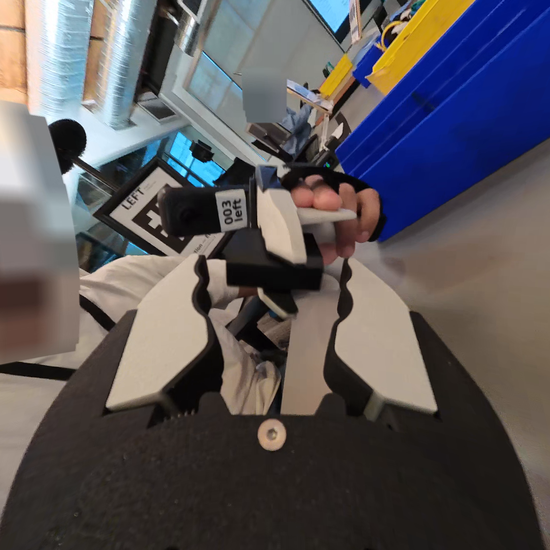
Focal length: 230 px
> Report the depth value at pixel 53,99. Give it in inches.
91.3
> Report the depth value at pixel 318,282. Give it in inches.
4.9
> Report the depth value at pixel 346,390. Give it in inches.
2.7
